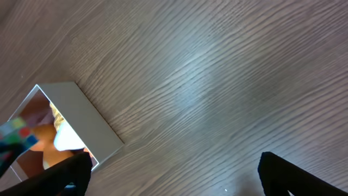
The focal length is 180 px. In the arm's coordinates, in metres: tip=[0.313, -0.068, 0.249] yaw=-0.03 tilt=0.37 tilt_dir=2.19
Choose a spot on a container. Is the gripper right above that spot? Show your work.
Container: pixel (82, 116)
Spot straight below the gripper: (203, 97)
Offset right in the picture ≈ -0.245 m
Offset up in the picture ≈ -0.043 m
Picture right, in the arm's axes = (cos(yaw), sin(yaw)) = (cos(-0.03), sin(-0.03)) = (1.000, -0.030)
Picture up, in the arm's axes = (-sin(yaw), cos(yaw)) = (0.030, 1.000)
Move = offset right · picture right + offset up · picture up = -0.245 · (1.000, -0.030) + (-0.043) · (0.030, 1.000) = (-0.246, -0.036) m
Target = tip + move = (0.313, -0.068) + (-0.246, -0.036) = (0.067, -0.104) m
Distance to move = √((-0.246)² + (-0.036)²) = 0.249 m
Lined up (within 0.02 m)? 0.249 ≥ 0.02, so no
